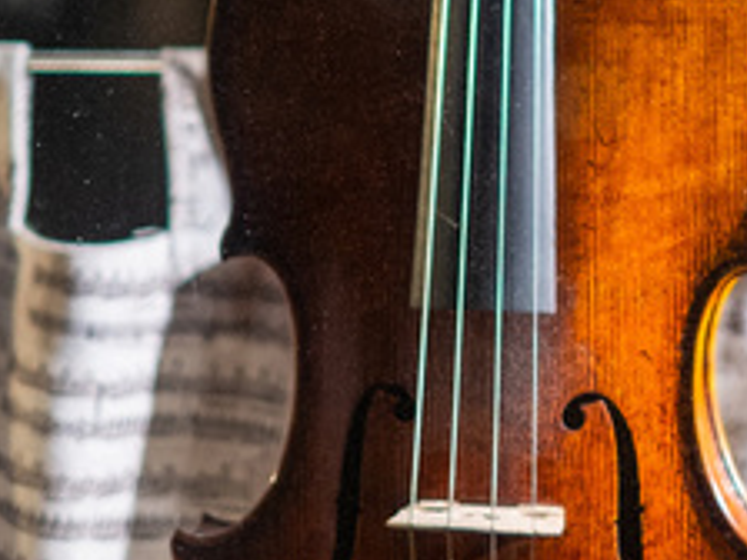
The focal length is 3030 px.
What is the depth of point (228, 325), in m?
1.033
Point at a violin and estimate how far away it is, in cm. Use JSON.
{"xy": [491, 368], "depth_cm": 86.4}
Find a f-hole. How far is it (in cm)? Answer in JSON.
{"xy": [631, 525], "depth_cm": 85.4}
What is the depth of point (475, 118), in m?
0.880
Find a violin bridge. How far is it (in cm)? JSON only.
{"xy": [481, 518], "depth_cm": 84.9}
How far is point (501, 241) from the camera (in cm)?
86.9
